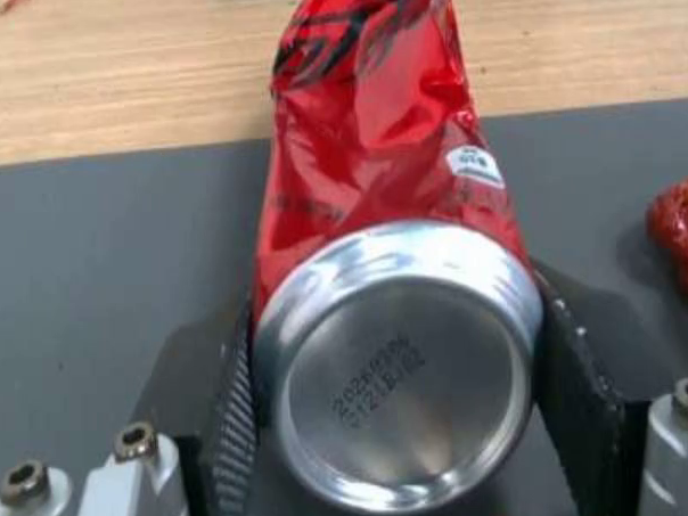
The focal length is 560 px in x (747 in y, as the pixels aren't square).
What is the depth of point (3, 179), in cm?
19.5
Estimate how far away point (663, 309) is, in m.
0.157
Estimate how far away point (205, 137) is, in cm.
21.6
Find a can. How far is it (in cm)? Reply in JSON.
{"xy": [398, 310], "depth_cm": 10.0}
